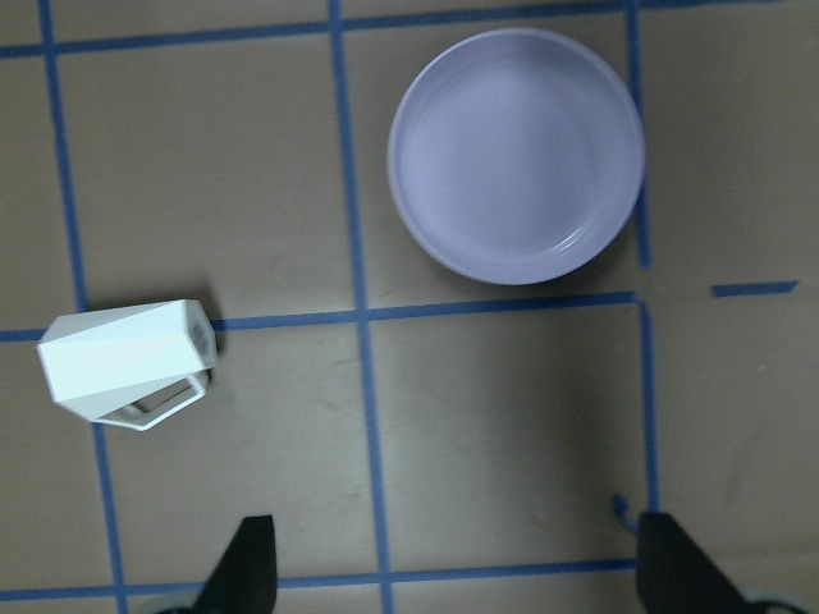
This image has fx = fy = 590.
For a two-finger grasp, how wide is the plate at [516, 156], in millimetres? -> 202
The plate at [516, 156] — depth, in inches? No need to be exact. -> 19
